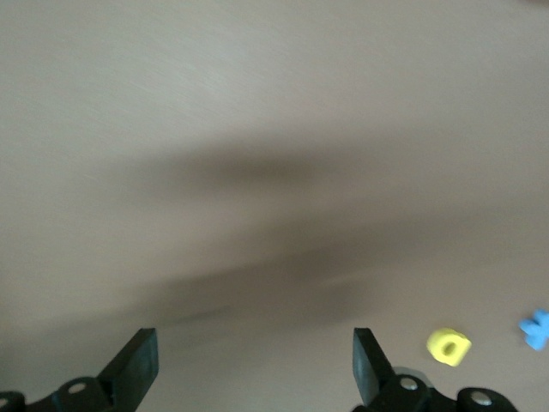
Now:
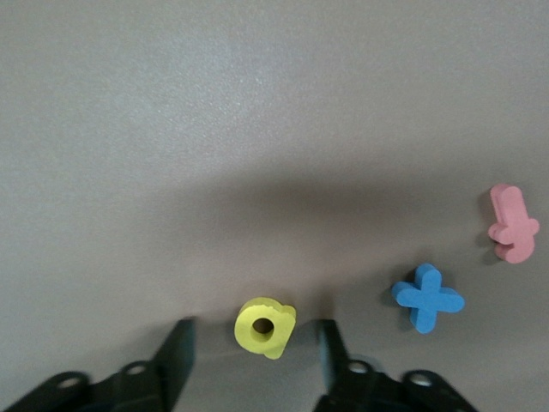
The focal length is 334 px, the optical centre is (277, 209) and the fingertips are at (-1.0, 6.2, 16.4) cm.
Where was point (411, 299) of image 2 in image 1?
[534, 330]
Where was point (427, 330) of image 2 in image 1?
[539, 348]
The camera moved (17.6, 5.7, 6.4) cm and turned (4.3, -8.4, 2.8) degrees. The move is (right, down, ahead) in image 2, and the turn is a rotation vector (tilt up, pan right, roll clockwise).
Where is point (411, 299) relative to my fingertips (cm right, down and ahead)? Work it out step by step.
Same point in image 1: (534, 330)
Lens distortion: small
Without the rotation = (534, 330) rotated by (-4.3, 8.4, -2.8) degrees = (641, 363)
Parallax in x = 641 - 411 = 230 px
Pixels from centre = 641 - 277 = 364 px
Depth = (focal length * move right - pixels from centre * move ahead) / parallax = (334 * 17.6 - 364 * 6.4) / 230 = (5878.4 - 2329.6) / 230 = 3548.8 / 230 = 15.4 cm
Right of the camera = (x - centre x) * depth / focal length = (411 - 277) * 15.4 / 334 = 6.2 cm
Down from the camera = (y - centre y) * depth / focal length = (299 - 209) * 15.4 / 334 = 4.1 cm
From the fingertips = (right, down, depth) - fingertips = (6.2, 4.1, 15.4) - (-1.0, 6.2, 16.4) = (7.2, -2.1, -1.0) cm
Between the fingers? no
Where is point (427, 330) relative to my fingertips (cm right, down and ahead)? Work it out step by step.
Same point in image 1: (539, 348)
Lens distortion: small
Without the rotation = (539, 348) rotated by (-4.3, 8.4, -2.8) degrees = (651, 385)
Parallax in x = 651 - 427 = 224 px
Pixels from centre = 651 - 277 = 374 px
Depth = (focal length * move right - pixels from centre * move ahead) / parallax = (334 * 17.6 - 374 * 6.4) / 224 = (5878.4 - 2393.6) / 224 = 3484.8 / 224 = 15.6 cm
Right of the camera = (x - centre x) * depth / focal length = (427 - 277) * 15.6 / 334 = 7.0 cm
Down from the camera = (y - centre y) * depth / focal length = (330 - 209) * 15.6 / 334 = 5.7 cm
From the fingertips = (right, down, depth) - fingertips = (7.0, 5.7, 15.6) - (-1.0, 6.2, 16.4) = (8.0, -0.5, -0.8) cm
Between the fingers? no
